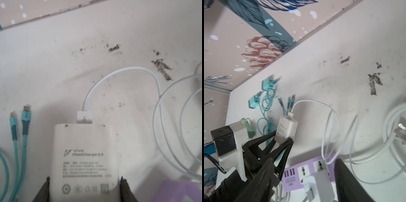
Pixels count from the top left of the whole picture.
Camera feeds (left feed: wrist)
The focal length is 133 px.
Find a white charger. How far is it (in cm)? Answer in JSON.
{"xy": [85, 156], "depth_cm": 8.7}
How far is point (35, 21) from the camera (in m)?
0.28
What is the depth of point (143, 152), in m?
0.17
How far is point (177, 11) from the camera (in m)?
0.31
